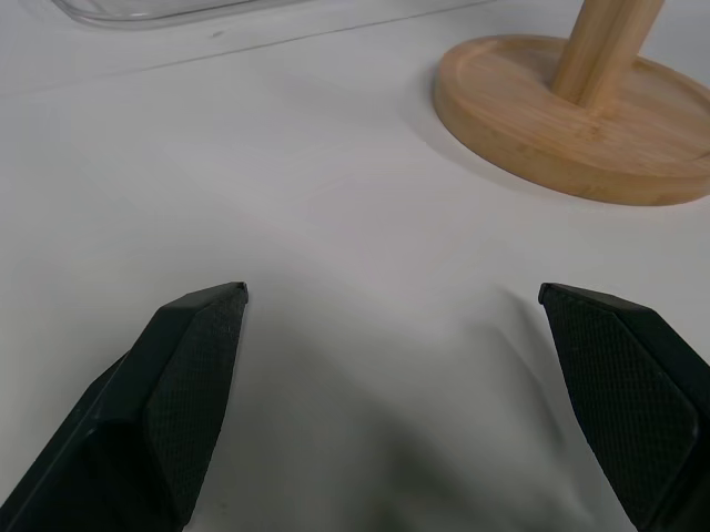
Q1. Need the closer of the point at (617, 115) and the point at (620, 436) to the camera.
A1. the point at (620, 436)

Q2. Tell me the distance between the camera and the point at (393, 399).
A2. 101 mm

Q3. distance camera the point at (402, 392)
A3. 102 mm

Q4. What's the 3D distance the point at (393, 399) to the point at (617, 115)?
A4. 167 mm

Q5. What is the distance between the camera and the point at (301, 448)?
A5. 92 mm

